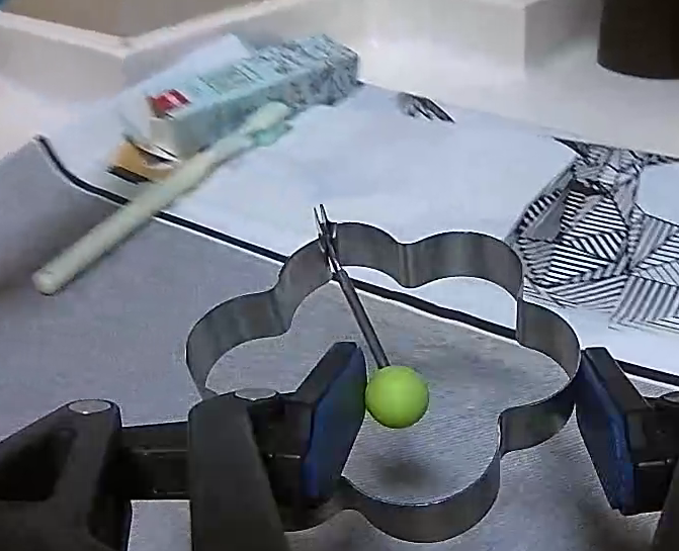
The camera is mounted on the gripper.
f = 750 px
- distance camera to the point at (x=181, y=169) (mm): 385
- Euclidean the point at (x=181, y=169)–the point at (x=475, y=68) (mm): 258
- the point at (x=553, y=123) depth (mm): 452
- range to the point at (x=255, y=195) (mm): 369
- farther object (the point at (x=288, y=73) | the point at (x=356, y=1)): point at (x=356, y=1)
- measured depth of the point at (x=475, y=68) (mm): 540
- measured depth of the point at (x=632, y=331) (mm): 242
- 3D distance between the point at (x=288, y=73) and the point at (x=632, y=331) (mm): 278
